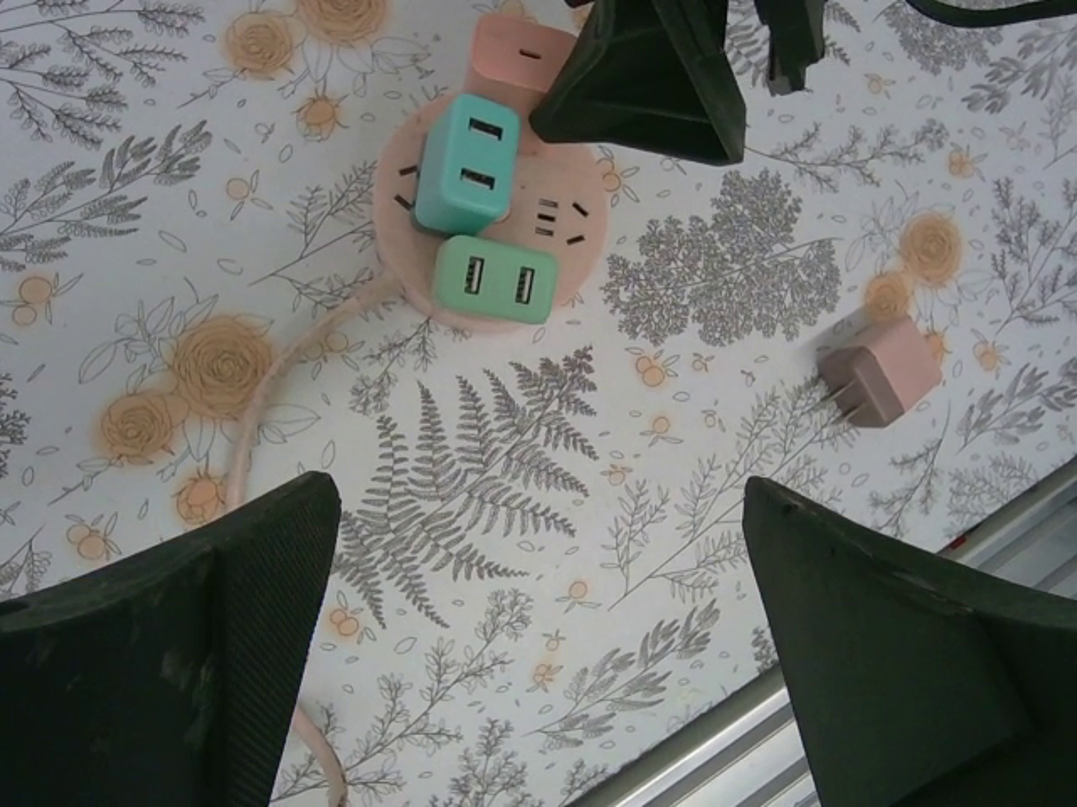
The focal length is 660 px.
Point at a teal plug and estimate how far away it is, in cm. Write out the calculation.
Location: (488, 278)
Edge pixels: (436, 268), (554, 292)
Size in pixels = √((554 − 436)² + (292 − 268)²) = 120 px
True size ≈ 4.1 cm
Depth = focal length × true size ÷ size in pixels = 660 × 4.1 ÷ 120 = 22.5 cm
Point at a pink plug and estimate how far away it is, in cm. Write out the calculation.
Location: (877, 377)
Edge pixels: (837, 404), (926, 343)
Size in pixels = √((926 − 837)² + (404 − 343)²) = 108 px
True size ≈ 5.2 cm
Depth = focal length × true size ÷ size in pixels = 660 × 5.2 ÷ 108 = 31.8 cm
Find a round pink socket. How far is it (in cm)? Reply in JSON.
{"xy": [559, 214], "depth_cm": 28.4}
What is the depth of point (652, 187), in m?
0.324
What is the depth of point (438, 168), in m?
0.226
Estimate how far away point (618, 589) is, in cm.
31.9
